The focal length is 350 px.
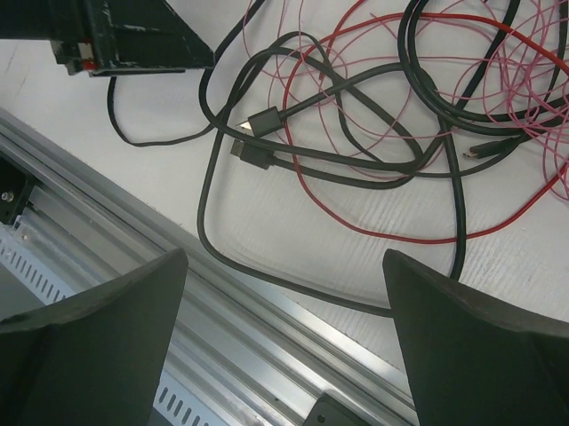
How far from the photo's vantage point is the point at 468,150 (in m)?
0.260

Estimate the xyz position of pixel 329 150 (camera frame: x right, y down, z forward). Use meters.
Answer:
(0.038, -0.058, 0.298)

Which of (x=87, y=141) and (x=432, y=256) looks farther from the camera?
(x=87, y=141)

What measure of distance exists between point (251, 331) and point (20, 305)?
0.310m

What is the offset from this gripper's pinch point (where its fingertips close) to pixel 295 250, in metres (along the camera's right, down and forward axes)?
(0.010, 0.011, 0.153)

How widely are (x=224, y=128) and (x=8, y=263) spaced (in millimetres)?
355

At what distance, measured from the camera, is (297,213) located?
0.998ft

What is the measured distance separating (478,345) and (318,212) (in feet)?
0.739

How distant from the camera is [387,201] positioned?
0.279 m

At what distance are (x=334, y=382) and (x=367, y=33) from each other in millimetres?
295

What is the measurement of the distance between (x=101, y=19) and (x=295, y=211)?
19.1 cm

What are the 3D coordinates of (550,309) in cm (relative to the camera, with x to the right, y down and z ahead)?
(18.3, 6.3, 23.6)

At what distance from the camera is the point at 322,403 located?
0.279 m

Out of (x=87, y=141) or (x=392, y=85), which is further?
(x=87, y=141)

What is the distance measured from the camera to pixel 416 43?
0.280m

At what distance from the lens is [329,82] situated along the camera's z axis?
0.303 m

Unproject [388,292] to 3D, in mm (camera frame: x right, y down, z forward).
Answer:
(43, 31, 142)

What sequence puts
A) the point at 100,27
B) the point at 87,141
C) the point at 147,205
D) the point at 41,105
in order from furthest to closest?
the point at 41,105 > the point at 87,141 > the point at 147,205 > the point at 100,27

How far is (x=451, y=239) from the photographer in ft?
0.851

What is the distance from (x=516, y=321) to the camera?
72 mm

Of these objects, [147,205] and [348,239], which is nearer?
[348,239]

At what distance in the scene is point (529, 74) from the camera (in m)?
0.246

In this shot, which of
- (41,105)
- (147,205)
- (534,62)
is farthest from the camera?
(41,105)

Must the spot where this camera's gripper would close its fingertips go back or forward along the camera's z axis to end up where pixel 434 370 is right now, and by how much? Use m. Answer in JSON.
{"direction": "back", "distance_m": 0.051}

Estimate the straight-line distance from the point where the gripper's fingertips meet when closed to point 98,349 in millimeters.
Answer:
82

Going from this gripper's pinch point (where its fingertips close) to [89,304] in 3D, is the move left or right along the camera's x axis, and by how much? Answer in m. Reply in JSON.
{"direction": "left", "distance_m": 0.047}
